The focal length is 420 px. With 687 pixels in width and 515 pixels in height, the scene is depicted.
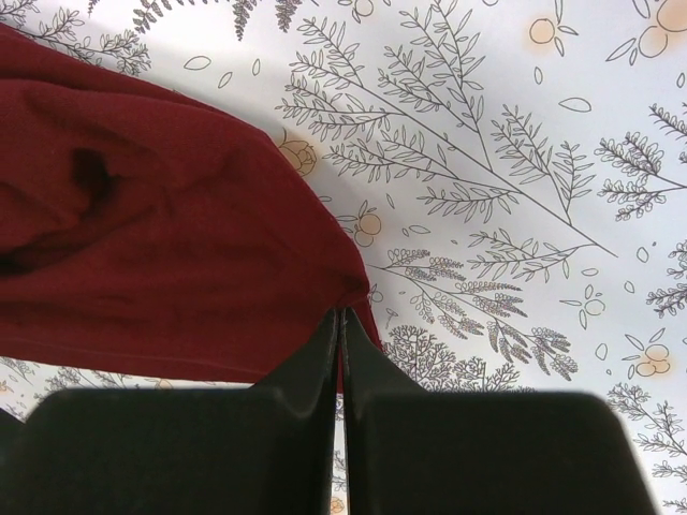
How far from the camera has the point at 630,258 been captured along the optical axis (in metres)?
0.17

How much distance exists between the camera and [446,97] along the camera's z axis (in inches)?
6.43

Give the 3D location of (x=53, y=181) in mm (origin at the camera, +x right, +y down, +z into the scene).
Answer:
(-119, -33, 171)

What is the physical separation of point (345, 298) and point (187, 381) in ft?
0.40

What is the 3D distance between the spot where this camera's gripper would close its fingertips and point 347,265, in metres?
0.03

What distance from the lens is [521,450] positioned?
0.03m

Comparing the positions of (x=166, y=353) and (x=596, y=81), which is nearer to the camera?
(x=596, y=81)

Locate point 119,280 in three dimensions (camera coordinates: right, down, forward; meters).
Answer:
(-0.106, 0.009, 0.197)

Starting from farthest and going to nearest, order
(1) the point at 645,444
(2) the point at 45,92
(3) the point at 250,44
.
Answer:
(1) the point at 645,444 → (3) the point at 250,44 → (2) the point at 45,92

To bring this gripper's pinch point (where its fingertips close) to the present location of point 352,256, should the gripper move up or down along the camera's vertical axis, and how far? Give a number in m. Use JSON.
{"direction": "up", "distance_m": 0.021}

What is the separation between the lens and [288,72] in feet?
0.56

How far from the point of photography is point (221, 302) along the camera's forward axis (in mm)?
199

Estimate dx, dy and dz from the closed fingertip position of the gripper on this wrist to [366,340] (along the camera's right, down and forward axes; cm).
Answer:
(0.7, 0.1, -3.9)

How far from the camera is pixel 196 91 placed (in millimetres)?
181

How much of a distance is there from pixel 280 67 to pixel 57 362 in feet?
0.67

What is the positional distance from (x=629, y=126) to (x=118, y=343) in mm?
247

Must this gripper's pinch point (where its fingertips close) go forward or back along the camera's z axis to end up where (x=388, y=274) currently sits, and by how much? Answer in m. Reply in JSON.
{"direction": "forward", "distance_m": 0.049}

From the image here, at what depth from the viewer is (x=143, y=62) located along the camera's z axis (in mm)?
180

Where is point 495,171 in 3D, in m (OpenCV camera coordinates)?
(0.062, -0.037, 0.171)

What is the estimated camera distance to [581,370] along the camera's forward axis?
200 millimetres

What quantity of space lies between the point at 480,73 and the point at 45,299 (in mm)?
227

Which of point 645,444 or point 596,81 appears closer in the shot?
point 596,81

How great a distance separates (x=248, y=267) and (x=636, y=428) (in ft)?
0.67

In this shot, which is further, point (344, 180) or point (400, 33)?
point (344, 180)

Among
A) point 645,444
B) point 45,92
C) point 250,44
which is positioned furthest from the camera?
point 645,444

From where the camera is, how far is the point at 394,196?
0.600 feet

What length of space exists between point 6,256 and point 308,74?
0.17 meters
